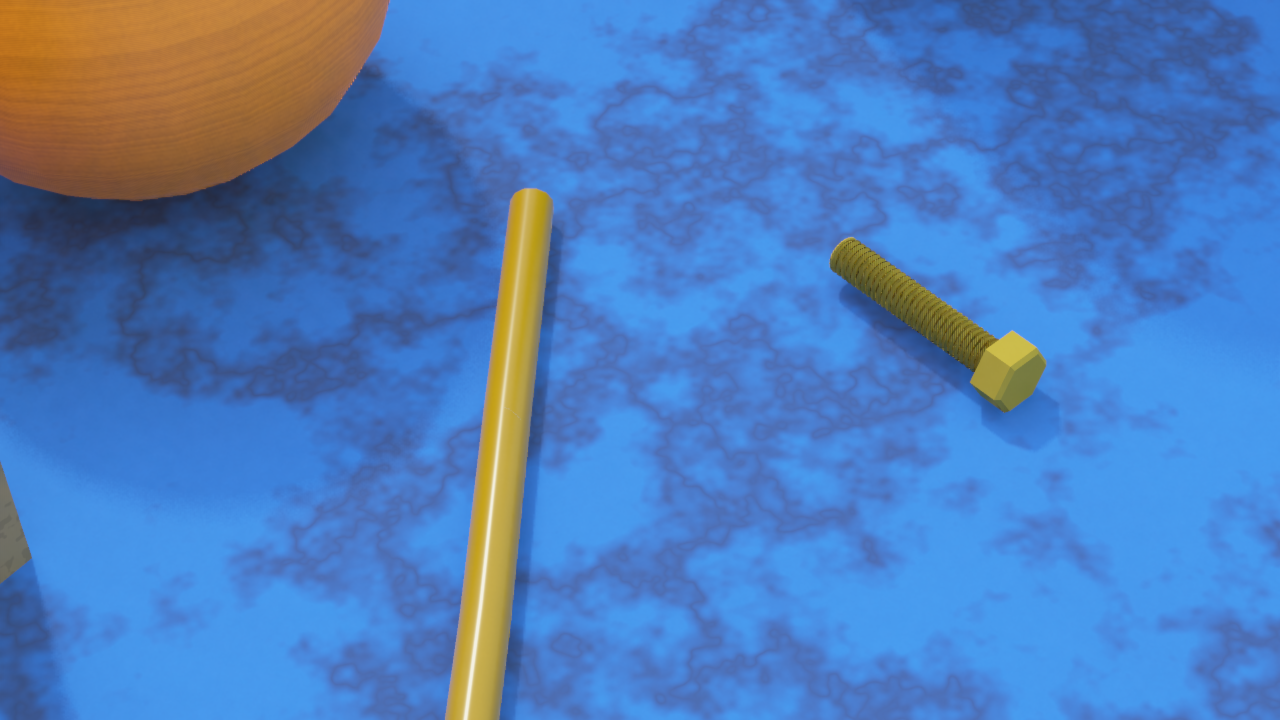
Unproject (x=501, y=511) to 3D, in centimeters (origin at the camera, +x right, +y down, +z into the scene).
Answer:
(-1.8, 2.0, 31.5)

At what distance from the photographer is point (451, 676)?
0.981 feet

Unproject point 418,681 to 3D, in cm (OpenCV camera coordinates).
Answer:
(-2.8, 4.1, 30.4)

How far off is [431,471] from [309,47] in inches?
2.44

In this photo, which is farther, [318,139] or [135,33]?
[318,139]

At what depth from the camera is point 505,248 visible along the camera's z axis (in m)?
0.35

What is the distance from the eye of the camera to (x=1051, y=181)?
36.6 centimetres

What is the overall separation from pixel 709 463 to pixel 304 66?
0.08 m

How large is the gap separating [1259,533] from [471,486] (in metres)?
0.11

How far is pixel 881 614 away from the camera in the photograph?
0.31m

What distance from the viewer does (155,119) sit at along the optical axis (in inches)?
12.94

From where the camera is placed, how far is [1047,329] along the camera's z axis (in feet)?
1.13

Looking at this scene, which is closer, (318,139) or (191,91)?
(191,91)

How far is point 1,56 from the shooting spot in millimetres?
321

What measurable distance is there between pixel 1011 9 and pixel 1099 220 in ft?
0.17

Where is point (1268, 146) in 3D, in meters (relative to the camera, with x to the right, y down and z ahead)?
(0.097, -0.033, 0.370)

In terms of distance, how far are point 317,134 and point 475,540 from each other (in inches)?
3.67

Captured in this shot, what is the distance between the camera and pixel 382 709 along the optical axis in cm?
30.1

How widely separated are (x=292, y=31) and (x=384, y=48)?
0.203ft

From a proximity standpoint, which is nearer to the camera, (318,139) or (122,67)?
(122,67)

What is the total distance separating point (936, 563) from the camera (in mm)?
315
